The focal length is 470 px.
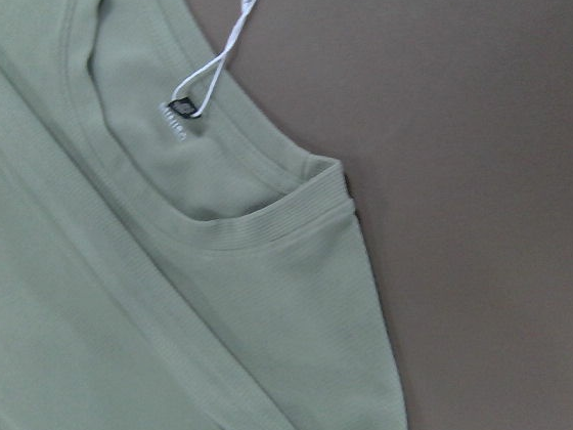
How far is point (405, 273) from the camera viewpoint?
241 millimetres

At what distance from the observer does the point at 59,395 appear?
31.1 cm

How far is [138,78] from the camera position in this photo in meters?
0.276

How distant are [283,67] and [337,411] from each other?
0.186 meters

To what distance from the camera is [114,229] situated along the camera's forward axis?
28.9 cm

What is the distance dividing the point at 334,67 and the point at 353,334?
0.139 metres

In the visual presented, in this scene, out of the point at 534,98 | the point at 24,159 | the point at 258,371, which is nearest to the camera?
the point at 534,98

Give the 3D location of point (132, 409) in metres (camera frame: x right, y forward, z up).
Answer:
(-0.096, 0.294, -0.122)

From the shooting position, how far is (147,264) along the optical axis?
0.929 ft

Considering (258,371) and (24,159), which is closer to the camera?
(258,371)

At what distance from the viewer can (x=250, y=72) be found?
257mm

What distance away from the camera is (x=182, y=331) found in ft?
0.906

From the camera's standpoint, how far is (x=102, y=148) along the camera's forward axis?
0.941 ft

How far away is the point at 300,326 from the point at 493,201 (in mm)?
118

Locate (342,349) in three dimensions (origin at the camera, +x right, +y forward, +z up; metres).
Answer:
(0.030, 0.252, -0.072)

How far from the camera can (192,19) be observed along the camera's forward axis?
10.35 inches

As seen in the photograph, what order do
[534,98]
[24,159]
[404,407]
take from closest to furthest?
[534,98]
[404,407]
[24,159]

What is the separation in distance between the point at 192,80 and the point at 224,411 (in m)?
0.189

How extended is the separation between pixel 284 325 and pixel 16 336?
0.194 metres

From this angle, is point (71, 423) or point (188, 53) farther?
point (71, 423)

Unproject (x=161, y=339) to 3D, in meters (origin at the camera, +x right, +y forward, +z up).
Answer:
(-0.075, 0.280, -0.074)

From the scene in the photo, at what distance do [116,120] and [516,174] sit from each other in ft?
0.725

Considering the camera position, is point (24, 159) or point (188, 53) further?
point (24, 159)
